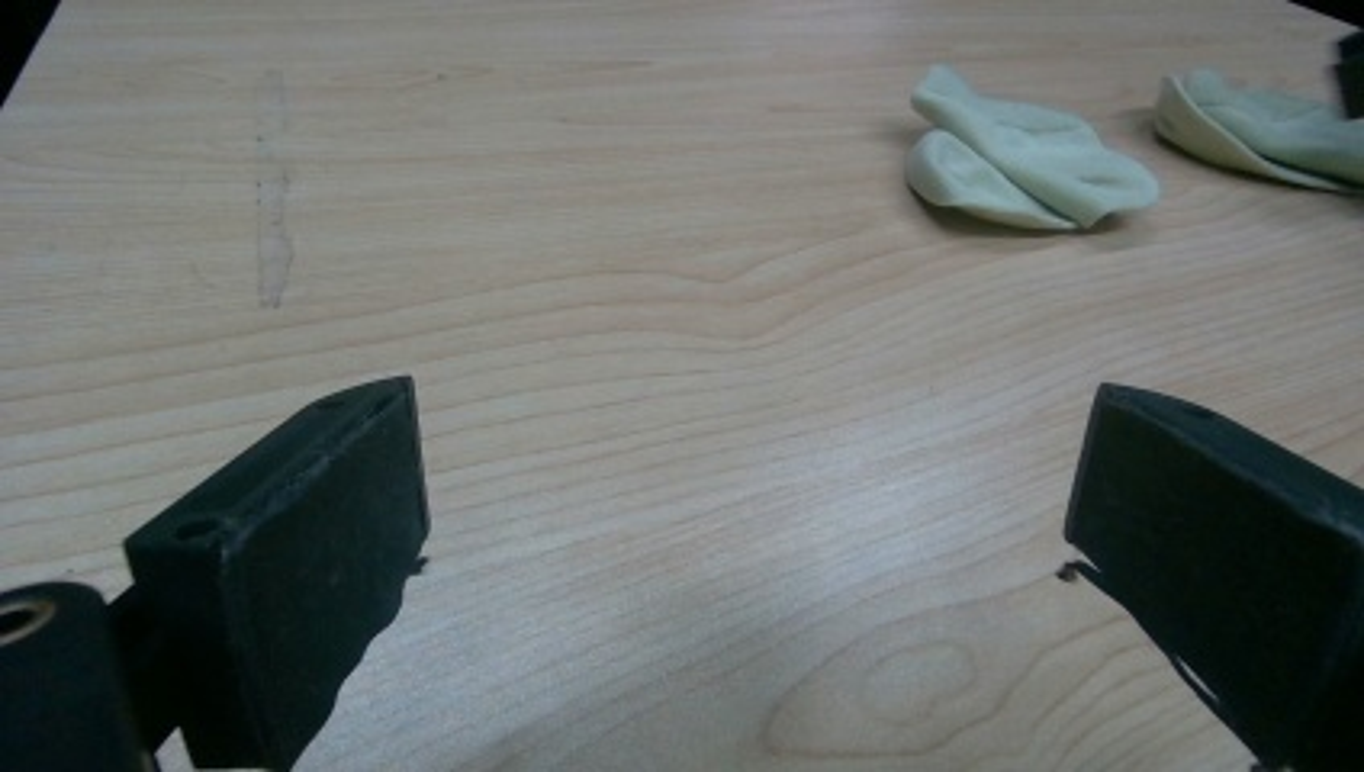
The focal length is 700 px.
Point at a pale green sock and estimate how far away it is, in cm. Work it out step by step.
Position in the image: (1034, 139)
Edge pixels: (935, 68), (1127, 210)
Apparent span = sqrt((1127 - 935)^2 + (210 - 68)^2) = 239 px
Physical span ≈ 9.2 cm
Distance = focal length * physical span / apparent span = 700 * 9.2 / 239 = 26.9 cm
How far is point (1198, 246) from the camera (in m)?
0.26
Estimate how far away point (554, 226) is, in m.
0.22
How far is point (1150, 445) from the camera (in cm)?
7.9
